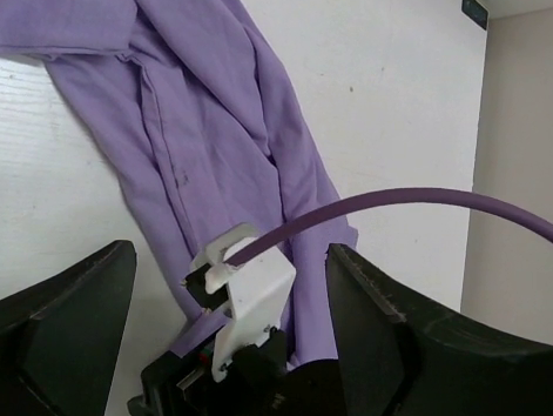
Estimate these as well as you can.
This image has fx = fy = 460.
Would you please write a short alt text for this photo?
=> A dark two-fingered gripper hovers over folded purple fabric on a white surface.
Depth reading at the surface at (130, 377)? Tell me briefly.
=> Measured from the camera, the surface at (130, 377) is 359 millimetres away.
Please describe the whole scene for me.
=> A piece of purple fabric, possibly a garment, lies loosely folded on a white surface. In the foreground are two dark gripper fingers with a white fitting between them, and a purple cable or tube arches from the fitting towards the right. A plain, pale area is visible beyond the surface's edge on the right.
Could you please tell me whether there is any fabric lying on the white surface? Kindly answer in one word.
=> Yes
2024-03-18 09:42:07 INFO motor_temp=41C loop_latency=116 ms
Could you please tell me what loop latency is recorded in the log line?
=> 116 ms
